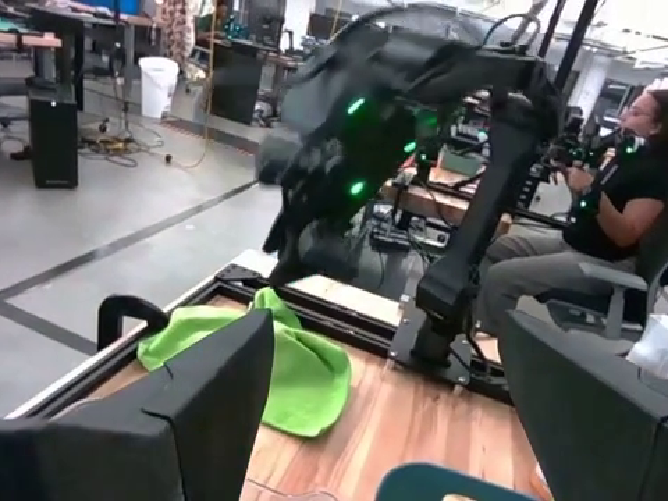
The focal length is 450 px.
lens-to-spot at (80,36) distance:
3.65m
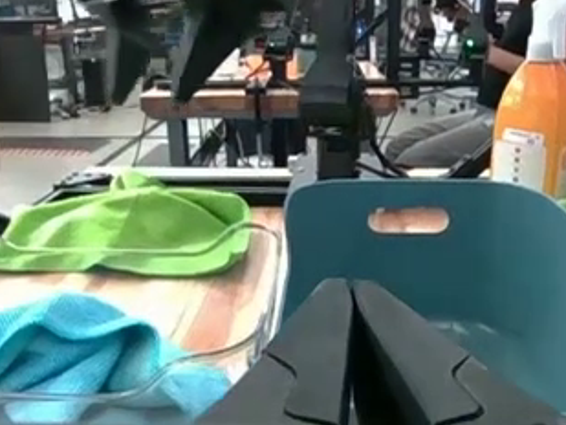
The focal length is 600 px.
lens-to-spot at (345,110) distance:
0.71m
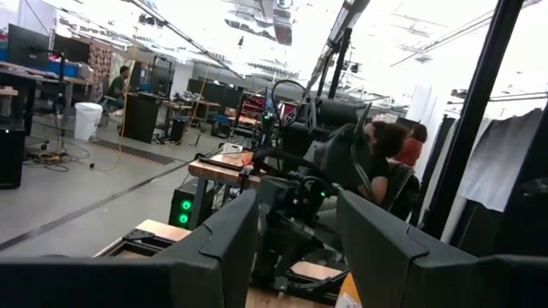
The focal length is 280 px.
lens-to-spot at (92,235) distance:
2.22m
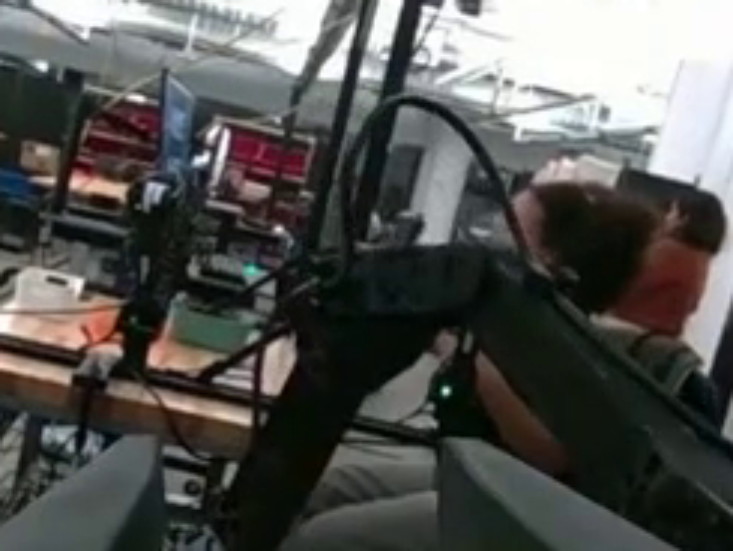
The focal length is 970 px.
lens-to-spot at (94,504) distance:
0.08m
